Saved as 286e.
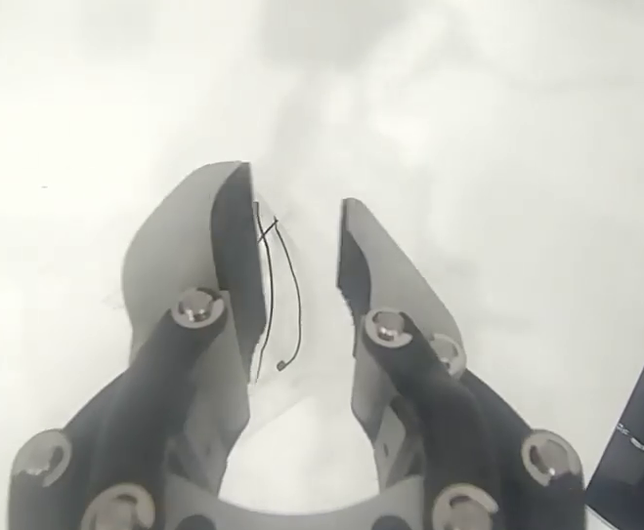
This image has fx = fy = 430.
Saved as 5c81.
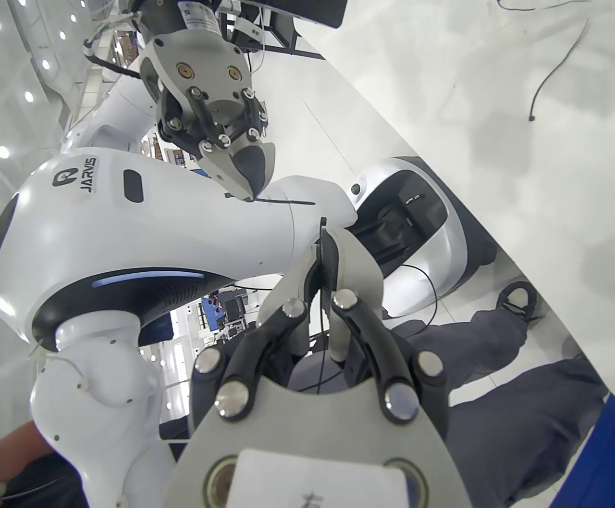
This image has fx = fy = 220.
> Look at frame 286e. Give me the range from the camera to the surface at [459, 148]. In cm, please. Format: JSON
{"value_cm": 23.4}
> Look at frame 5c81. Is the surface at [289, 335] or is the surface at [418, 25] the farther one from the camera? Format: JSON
{"value": "surface at [418, 25]"}
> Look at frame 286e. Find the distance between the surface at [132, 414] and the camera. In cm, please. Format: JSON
{"value_cm": 7.4}
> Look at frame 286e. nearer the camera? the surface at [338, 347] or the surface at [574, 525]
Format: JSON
{"value": "surface at [574, 525]"}
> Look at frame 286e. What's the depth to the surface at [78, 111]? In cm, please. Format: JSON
{"value_cm": 24.3}
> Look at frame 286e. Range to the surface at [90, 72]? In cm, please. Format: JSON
{"value_cm": 23.8}
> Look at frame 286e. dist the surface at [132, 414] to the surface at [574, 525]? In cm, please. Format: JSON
{"value_cm": 6.9}
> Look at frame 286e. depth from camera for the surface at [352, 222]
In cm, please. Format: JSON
{"value_cm": 12.1}
